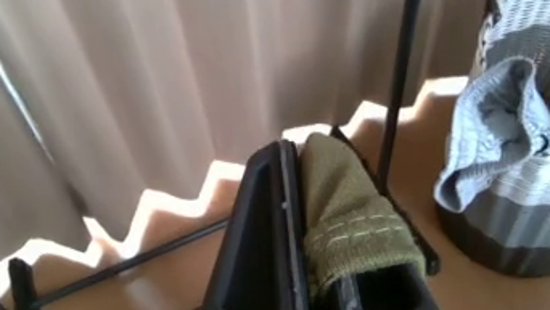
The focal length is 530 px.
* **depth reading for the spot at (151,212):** 1.142 m
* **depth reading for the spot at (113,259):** 1.077 m
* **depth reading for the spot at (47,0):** 0.730 m
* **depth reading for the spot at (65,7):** 0.758 m
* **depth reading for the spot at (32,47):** 0.733 m
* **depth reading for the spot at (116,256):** 1.080 m
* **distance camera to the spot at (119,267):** 1.053 m
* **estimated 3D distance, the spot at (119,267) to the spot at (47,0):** 0.549 m
